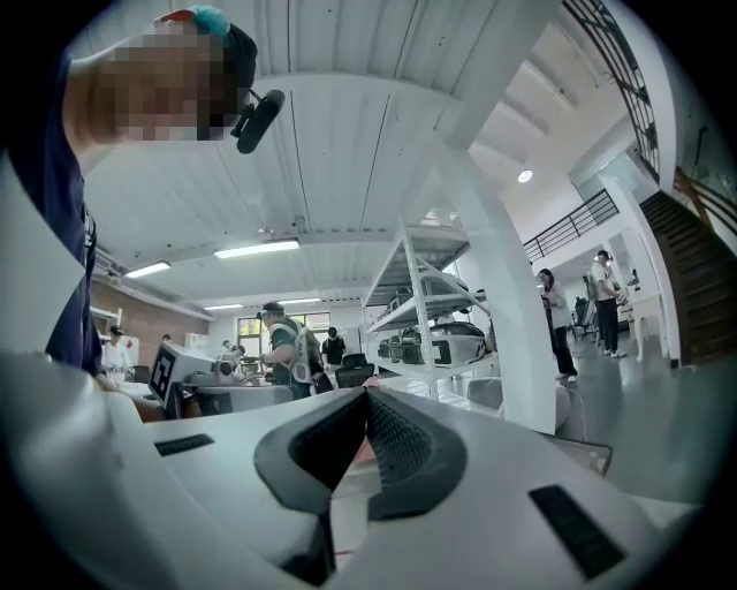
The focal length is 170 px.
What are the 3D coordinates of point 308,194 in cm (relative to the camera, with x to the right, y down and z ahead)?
(-65.6, -110.5, 164.3)

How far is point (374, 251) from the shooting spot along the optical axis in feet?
9.780

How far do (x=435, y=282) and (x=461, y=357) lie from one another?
492mm

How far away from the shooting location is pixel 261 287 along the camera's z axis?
371.0 cm

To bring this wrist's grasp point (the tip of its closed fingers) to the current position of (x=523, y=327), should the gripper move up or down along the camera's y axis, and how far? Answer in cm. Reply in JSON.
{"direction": "down", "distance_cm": 9.6}

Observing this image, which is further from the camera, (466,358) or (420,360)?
(420,360)

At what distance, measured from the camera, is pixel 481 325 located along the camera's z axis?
156.20 inches

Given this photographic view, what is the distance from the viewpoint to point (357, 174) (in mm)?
1504

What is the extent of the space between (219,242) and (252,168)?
141.6 cm

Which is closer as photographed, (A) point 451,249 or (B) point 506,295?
(B) point 506,295

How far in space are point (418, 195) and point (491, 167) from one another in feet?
13.238

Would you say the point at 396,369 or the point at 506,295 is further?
the point at 396,369

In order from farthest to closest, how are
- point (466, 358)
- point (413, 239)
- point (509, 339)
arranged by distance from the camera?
point (413, 239) > point (466, 358) > point (509, 339)

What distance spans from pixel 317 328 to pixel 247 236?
3397 mm

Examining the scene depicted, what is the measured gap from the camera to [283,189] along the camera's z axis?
4.983 ft

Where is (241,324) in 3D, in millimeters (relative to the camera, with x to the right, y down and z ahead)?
(-3875, 826, 4522)

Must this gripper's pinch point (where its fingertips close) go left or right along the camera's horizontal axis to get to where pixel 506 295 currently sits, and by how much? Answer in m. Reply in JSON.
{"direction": "right", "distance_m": 0.720}

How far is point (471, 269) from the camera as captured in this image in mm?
5160

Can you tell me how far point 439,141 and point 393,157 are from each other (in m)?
0.458

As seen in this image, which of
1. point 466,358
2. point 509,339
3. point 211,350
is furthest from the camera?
point 211,350

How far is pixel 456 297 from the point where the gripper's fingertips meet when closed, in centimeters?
99.8

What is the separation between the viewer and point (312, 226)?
2.169m

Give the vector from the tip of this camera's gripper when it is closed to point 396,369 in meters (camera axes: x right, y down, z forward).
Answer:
(0.223, 0.516, 1.192)

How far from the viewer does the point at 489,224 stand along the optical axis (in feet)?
2.653

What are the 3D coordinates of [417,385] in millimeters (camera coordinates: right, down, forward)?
(591, 1085, 1954)

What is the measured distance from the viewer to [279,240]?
1.893 metres

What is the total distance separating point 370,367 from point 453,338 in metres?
1.342
